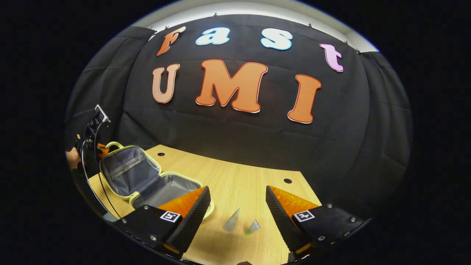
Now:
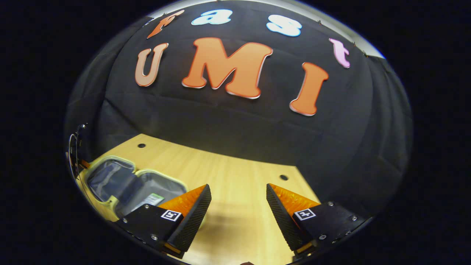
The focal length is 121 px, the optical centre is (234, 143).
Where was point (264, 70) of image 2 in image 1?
[261, 87]
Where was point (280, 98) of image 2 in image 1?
[278, 110]
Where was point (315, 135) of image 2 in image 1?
[314, 141]
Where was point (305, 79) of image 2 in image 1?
[299, 90]
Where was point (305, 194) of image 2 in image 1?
[306, 196]
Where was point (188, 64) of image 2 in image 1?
[199, 84]
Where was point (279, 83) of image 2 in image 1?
[276, 98]
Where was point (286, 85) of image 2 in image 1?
[283, 98]
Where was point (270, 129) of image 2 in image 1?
[272, 138]
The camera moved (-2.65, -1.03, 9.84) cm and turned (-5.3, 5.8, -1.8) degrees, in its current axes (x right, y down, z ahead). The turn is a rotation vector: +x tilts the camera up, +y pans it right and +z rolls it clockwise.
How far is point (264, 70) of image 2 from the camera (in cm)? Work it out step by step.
Same point in image 1: (261, 87)
Lens distortion: too large to triangulate
Depth ≈ 40.0 cm
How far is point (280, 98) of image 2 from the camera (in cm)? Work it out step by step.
Same point in image 1: (278, 110)
Lens distortion: too large to triangulate
Depth ≈ 46.7 cm
